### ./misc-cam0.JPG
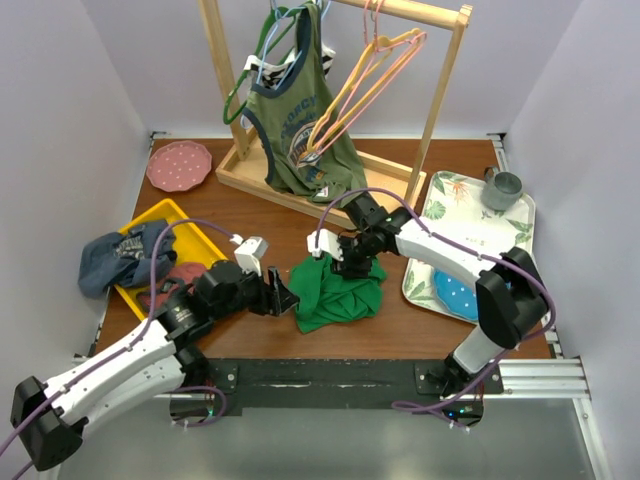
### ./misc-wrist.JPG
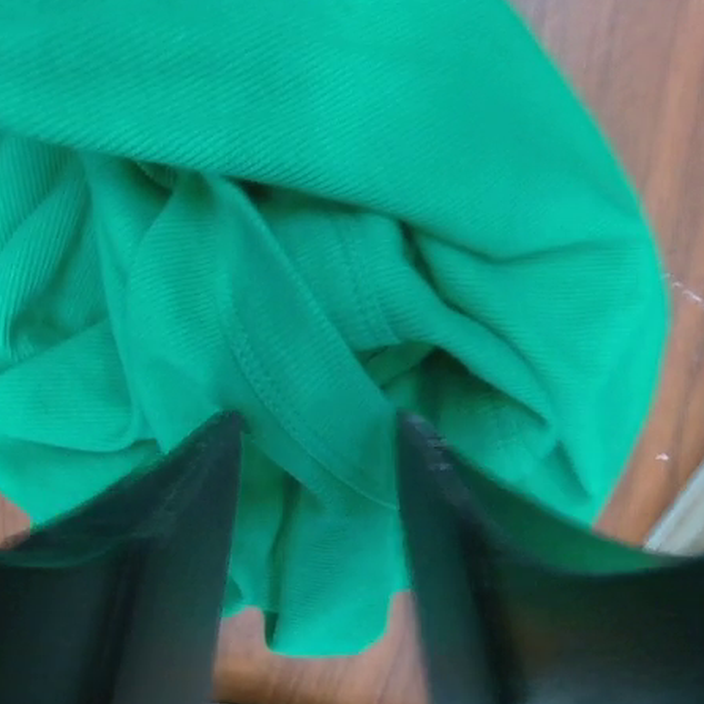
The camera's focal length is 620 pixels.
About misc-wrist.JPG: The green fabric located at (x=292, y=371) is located 0.5 inches from the end effector's fingertips.
